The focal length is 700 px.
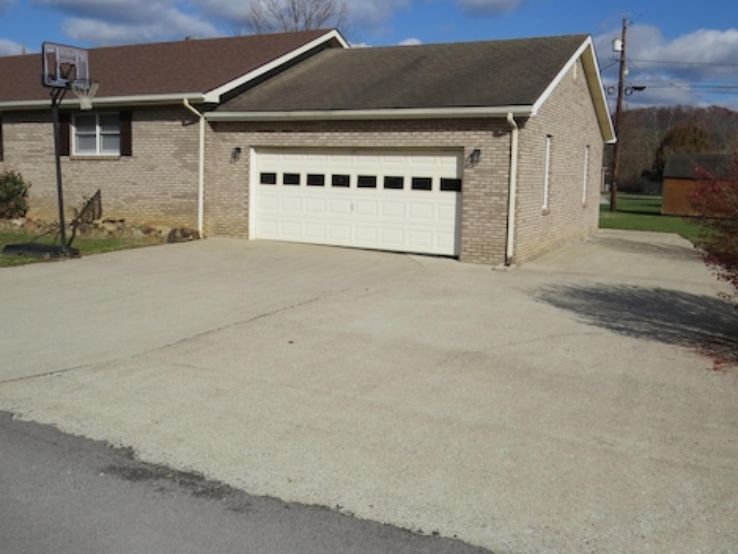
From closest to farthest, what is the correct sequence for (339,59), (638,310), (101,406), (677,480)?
(677,480), (101,406), (638,310), (339,59)

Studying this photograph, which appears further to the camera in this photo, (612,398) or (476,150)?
(476,150)

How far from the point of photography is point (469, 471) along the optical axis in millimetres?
4405

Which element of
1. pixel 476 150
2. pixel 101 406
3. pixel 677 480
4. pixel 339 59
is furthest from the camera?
pixel 339 59

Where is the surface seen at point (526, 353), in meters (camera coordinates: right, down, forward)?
(1.59, 0.77, 7.20)

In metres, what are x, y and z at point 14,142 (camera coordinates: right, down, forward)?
(-9.54, -3.63, 18.68)

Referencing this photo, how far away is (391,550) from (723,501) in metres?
2.01

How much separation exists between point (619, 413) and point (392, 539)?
8.70ft

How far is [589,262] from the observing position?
14.9 metres

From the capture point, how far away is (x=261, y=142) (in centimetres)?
1534

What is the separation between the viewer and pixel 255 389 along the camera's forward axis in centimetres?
586

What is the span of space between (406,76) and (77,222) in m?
8.45

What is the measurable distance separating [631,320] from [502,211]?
456 cm

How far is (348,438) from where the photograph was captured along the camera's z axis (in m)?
4.88

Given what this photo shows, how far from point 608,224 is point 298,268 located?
62.5 feet

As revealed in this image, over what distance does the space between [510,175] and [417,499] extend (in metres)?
9.70

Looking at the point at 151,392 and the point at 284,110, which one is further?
the point at 284,110

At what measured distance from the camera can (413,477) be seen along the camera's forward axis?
14.1ft

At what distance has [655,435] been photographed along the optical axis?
5.11 m

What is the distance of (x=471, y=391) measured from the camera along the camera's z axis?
5.96 meters

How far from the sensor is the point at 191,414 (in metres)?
5.24

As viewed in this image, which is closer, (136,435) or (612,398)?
(136,435)

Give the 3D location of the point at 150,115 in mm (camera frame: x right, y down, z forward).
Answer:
(-5172, -3816, 16384)
